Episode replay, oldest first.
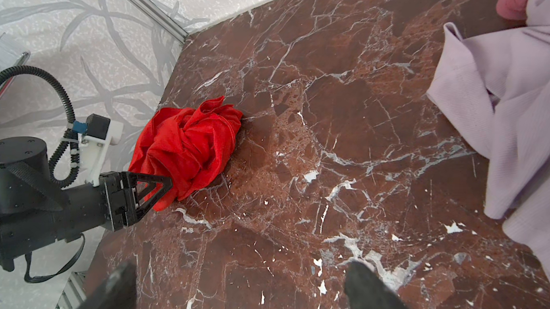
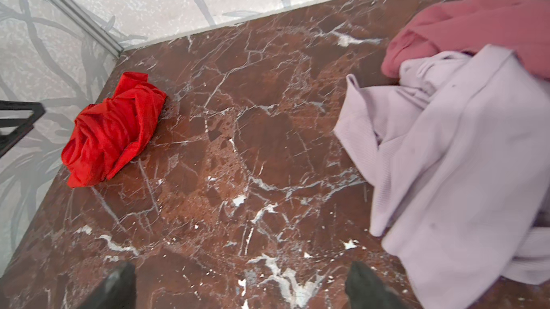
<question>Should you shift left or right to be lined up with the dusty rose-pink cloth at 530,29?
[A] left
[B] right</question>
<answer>[B] right</answer>
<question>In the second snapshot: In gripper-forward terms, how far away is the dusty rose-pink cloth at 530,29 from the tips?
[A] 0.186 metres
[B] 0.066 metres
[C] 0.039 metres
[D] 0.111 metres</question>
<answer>[A] 0.186 metres</answer>
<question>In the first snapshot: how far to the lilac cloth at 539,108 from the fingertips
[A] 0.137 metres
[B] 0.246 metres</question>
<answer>[B] 0.246 metres</answer>
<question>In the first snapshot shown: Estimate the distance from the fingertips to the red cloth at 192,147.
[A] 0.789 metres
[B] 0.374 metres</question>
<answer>[B] 0.374 metres</answer>
